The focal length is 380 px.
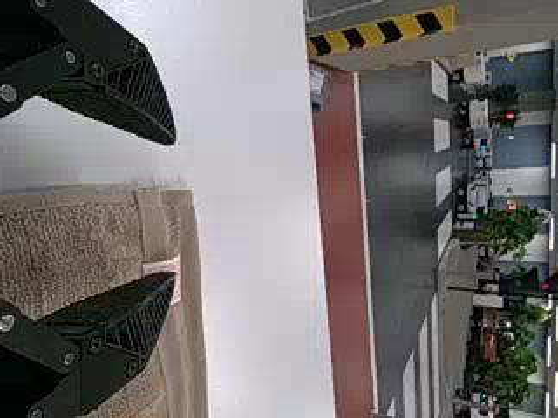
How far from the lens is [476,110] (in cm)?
950.6

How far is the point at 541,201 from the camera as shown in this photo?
1068.5 centimetres

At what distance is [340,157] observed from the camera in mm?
2730

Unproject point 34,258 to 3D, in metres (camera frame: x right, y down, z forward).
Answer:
(-0.110, 0.022, 0.180)

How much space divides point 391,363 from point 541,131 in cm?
993.7

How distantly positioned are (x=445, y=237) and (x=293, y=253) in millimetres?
7478

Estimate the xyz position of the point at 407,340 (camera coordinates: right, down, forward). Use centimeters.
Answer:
(154.0, 158.1, 440.3)

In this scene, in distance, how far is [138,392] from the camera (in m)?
0.220

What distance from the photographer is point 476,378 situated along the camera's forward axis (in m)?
9.095

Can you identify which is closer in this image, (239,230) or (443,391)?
(239,230)

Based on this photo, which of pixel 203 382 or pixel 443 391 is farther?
pixel 443 391

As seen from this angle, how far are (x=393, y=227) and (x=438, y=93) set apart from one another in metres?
3.801

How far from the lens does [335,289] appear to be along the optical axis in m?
2.689

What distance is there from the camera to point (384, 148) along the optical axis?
3657 millimetres

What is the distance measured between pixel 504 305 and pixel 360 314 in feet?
34.879

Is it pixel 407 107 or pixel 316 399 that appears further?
pixel 407 107

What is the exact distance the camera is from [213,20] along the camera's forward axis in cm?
27.6

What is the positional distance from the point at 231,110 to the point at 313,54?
195.7cm

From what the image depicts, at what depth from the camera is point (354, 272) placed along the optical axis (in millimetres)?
2990

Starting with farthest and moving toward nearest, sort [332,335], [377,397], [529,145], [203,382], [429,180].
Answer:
[529,145], [429,180], [377,397], [332,335], [203,382]

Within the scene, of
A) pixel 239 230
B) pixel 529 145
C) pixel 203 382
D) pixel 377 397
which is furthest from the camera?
pixel 529 145

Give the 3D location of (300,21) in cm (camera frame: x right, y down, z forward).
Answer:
(2.3, -19.4, 38.7)

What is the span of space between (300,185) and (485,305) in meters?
13.060
